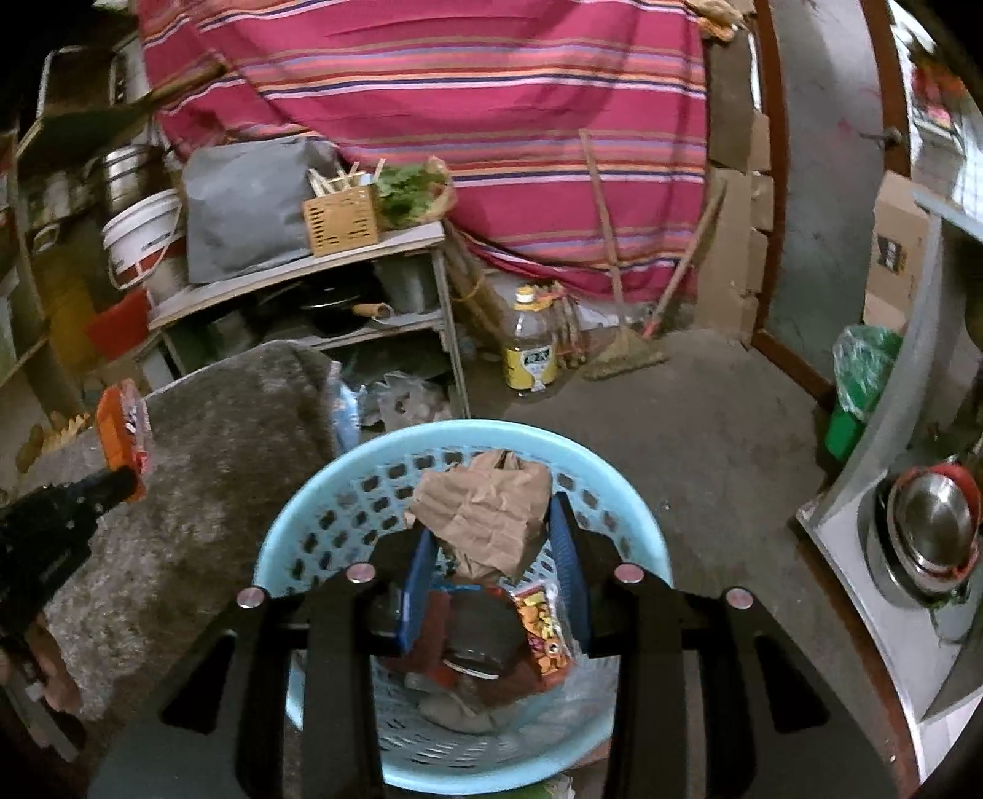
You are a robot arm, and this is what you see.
Q: Against the light blue basket at (329, 528), is the brown paper bag at (486, 509) positioned right or left in this shot?
A: Right.
Q: Would you say the light blue basket at (329, 528) is closer to the viewer than the brown paper bag at (486, 509), or farther from the viewer?
A: Farther.
Q: Is the brown paper bag at (486, 509) too wide for fingers limited to a 3 cm opening? (Y/N)
A: Y.
